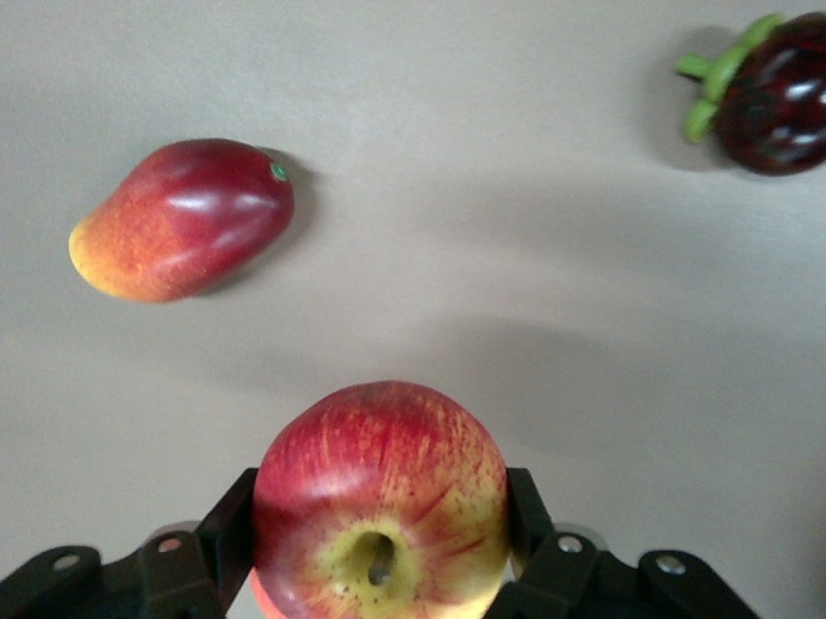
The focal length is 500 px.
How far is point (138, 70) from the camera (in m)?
0.26
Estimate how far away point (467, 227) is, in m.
0.27
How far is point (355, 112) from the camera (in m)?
0.26
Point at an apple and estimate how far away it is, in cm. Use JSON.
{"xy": [380, 495], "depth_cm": 11.8}
